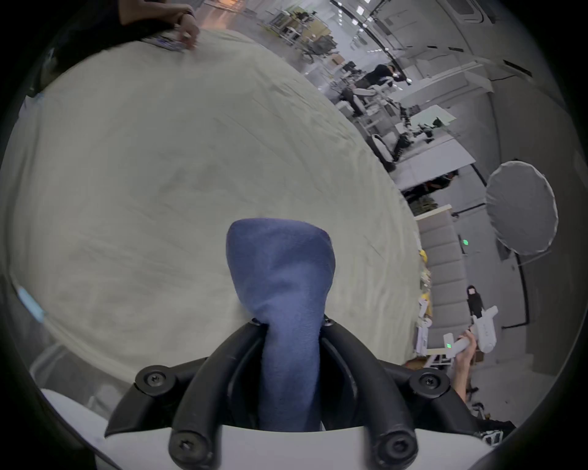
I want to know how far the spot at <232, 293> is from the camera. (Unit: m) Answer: 0.207m
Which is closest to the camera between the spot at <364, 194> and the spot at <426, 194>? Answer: The spot at <364, 194>
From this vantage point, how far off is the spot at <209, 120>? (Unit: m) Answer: 0.244m
